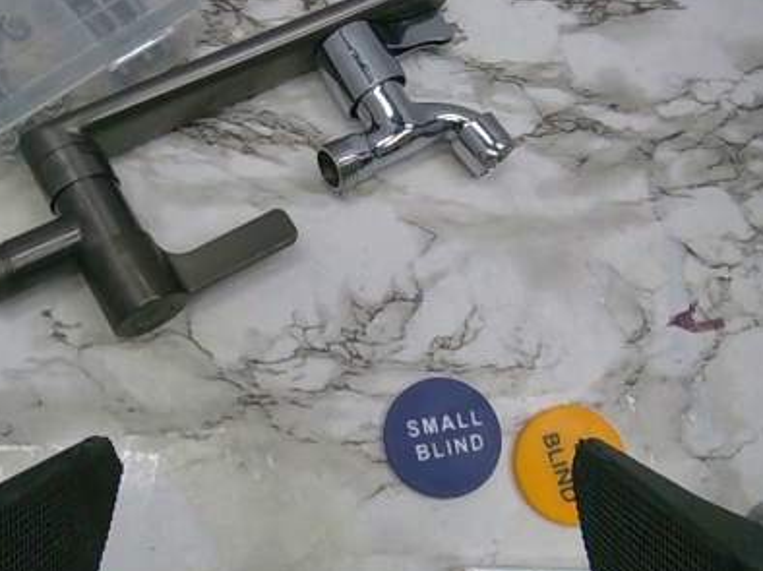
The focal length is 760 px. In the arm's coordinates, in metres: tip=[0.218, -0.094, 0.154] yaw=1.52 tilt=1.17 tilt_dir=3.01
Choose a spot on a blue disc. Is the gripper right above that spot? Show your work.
Blue disc: pixel (442, 428)
Going straight down, the gripper lands at: (287, 517)
Offset right in the image ≈ 0.059 m
Offset up in the image ≈ 0.036 m
Image right, in the arm's axes = (cos(yaw), sin(yaw)) = (cos(1.52), sin(1.52)) = (0.051, 0.999)
Image up, in the arm's axes = (-sin(yaw), cos(yaw)) = (-0.999, 0.051)
Move = offset right × image right + offset up × image up = 0.059 × (0.051, 0.999) + 0.036 × (-0.999, 0.051) = (-0.033, 0.061) m
Goal = tip + move = (0.218, -0.094) + (-0.033, 0.061) = (0.185, -0.033) m
Distance to move = √((-0.033)² + 0.061²) = 0.069 m
Lined up (within 0.02 m)? 0.069 ≥ 0.02, so no
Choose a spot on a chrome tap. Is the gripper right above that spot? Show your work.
Chrome tap: pixel (361, 70)
Going straight down, the gripper lands at: (287, 517)
Offset right in the image ≈ 0.021 m
Offset up in the image ≈ 0.178 m
Image right, in the arm's axes = (cos(yaw), sin(yaw)) = (cos(1.52), sin(1.52)) = (0.051, 0.999)
Image up, in the arm's axes = (-sin(yaw), cos(yaw)) = (-0.999, 0.051)
Move = offset right × image right + offset up × image up = 0.021 × (0.051, 0.999) + 0.178 × (-0.999, 0.051) = (-0.177, 0.030) m
Goal = tip + move = (0.218, -0.094) + (-0.177, 0.030) = (0.041, -0.064) m
Distance to move = √((-0.177)² + 0.030²) = 0.180 m
Lined up (within 0.02 m)? 0.180 ≥ 0.02, so no
